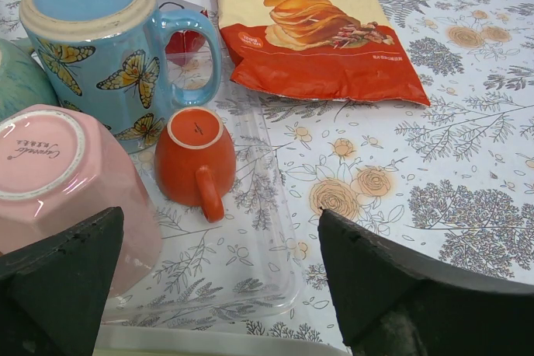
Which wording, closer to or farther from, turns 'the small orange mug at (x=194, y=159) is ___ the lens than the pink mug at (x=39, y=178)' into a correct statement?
farther from
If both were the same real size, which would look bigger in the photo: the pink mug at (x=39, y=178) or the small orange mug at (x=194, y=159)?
the pink mug
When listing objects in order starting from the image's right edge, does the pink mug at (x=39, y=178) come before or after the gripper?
after
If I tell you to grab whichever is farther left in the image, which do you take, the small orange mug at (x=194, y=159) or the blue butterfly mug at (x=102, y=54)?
the blue butterfly mug
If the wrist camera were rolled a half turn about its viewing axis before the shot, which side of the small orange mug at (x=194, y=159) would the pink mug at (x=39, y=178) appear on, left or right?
right
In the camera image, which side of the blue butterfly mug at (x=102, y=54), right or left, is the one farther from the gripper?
left
